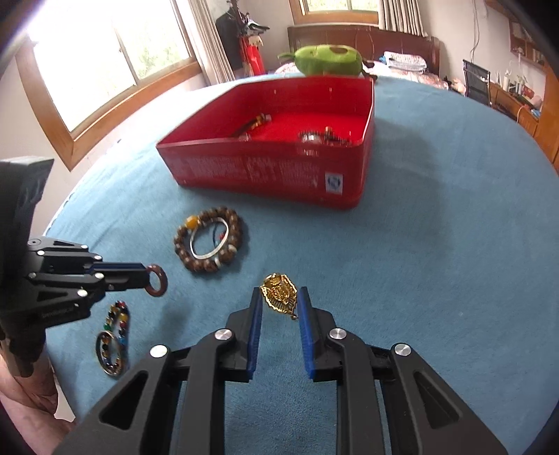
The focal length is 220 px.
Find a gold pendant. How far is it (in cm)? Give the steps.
Position in the image: (278, 289)
Edges: (266, 276), (294, 311)
Size in the image = √((294 − 266)² + (311 − 276)²) = 45 px
Real size ≈ 2.7 cm
Distance = focal length × real size ÷ size in the image = 220 × 2.7 ÷ 45 = 13.2 cm
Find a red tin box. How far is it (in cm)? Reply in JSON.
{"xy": [274, 165], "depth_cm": 18.2}
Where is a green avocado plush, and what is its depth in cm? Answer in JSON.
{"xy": [323, 59], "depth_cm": 39.2}
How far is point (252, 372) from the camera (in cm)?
6.8
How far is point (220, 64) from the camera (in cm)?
150.7
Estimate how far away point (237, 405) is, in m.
0.116
